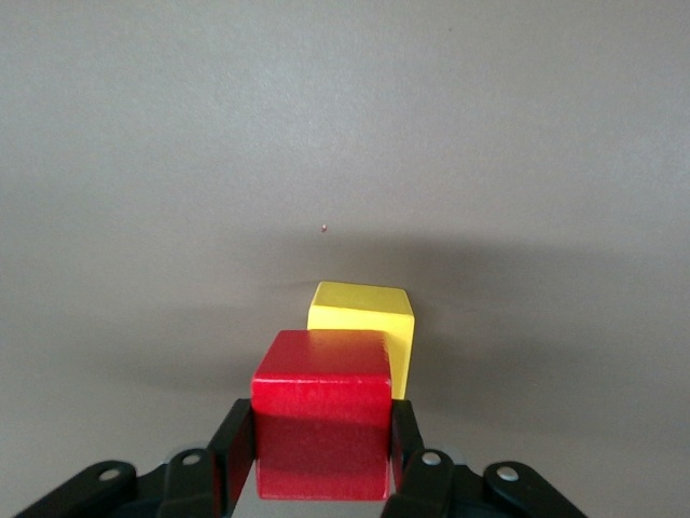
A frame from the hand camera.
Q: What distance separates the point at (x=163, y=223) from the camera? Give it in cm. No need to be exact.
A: 23 centimeters
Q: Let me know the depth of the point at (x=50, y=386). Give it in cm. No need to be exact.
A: 26 centimeters
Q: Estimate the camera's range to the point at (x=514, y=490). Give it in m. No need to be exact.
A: 0.10 meters
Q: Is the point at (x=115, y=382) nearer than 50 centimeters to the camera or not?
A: Yes
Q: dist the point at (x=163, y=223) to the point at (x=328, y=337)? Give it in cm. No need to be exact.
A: 12 centimeters
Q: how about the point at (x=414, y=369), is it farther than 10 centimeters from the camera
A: Yes
